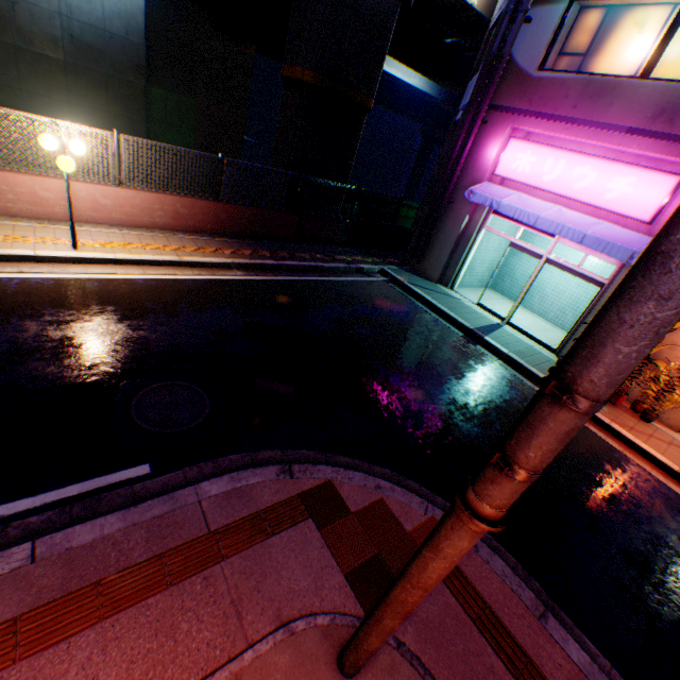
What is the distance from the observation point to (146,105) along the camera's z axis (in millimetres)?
16500

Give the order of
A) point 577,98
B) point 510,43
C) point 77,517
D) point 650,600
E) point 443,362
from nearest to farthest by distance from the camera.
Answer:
1. point 77,517
2. point 650,600
3. point 443,362
4. point 577,98
5. point 510,43

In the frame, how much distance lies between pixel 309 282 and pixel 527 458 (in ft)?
30.4

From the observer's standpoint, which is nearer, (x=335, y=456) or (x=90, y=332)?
(x=335, y=456)

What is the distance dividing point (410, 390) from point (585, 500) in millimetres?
3439

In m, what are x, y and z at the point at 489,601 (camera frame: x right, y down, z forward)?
(1.63, 2.86, 3.72)

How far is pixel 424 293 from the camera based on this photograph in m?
11.8

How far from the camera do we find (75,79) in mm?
14742

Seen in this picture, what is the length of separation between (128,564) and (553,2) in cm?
1490

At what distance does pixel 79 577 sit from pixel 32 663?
21.7 inches

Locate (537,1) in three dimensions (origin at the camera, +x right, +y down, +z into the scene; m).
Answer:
(5.51, -9.46, 9.51)

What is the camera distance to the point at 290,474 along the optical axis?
4.34 metres

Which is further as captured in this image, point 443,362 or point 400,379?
point 443,362

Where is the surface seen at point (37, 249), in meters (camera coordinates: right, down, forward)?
(-6.30, -1.89, 7.09)

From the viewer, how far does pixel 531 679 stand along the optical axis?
323 cm

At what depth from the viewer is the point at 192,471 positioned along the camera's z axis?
4215 mm

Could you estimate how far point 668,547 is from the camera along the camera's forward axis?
5426 millimetres

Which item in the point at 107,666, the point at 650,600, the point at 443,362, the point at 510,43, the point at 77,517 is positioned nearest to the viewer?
the point at 107,666

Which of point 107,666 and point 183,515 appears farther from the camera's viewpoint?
point 183,515

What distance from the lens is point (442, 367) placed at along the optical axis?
824cm

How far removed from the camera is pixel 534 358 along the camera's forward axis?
9766 mm

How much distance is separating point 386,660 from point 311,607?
2.55 ft

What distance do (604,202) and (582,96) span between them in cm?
286
